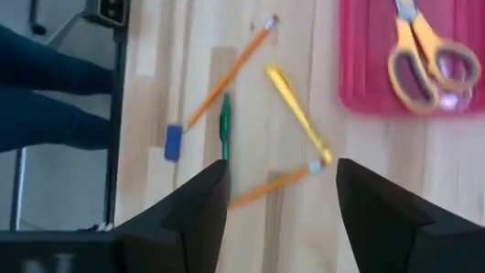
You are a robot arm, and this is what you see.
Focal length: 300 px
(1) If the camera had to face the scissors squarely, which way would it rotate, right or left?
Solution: right
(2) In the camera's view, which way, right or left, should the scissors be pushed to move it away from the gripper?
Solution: right
